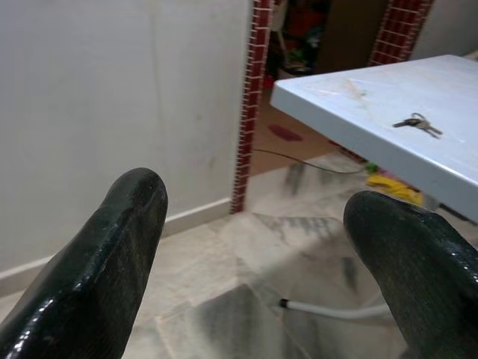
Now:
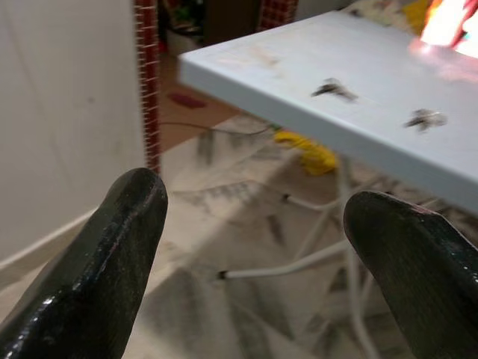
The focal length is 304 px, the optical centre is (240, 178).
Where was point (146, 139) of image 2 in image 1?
[238, 159]
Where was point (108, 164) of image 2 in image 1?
[202, 175]
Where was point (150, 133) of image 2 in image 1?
[242, 154]
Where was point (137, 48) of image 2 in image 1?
[245, 79]
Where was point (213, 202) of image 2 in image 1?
[290, 231]
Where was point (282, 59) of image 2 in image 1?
[371, 93]
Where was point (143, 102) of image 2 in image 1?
[241, 125]
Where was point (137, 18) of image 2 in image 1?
[248, 53]
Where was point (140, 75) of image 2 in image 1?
[243, 102]
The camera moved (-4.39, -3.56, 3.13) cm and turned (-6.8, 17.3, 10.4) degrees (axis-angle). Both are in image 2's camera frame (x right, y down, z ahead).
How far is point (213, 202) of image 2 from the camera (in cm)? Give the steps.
Same point in image 1: (290, 231)
Lens distortion: small
Without the rotation = (290, 231) rotated by (6.8, -17.3, -10.4) degrees = (203, 193)
Shift in x = 203 - 213 = -10 px
Pixels from centre = 203 - 240 = -37 px
Depth = (focal length * move right - pixels from centre * move ahead) / shift = (304 * (-4.39) - (-37) * 3.13) / (-10) = (-1334.56 - (-115.81)) / (-10) = -1218.75 / (-10) = 121.9 cm
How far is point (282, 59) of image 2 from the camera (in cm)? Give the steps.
Same point in image 1: (371, 93)
Lens distortion: small
Without the rotation = (371, 93) rotated by (6.8, -17.3, -10.4) degrees = (256, 46)
Shift in x = 256 - 282 = -26 px
Pixels from centre = 256 - 240 = 16 px
Depth = (focal length * move right - pixels from centre * move ahead) / shift = (304 * (-4.39) - 16 * 3.13) / (-26) = (-1334.56 - 50.08) / (-26) = -1384.64 / (-26) = 53.3 cm
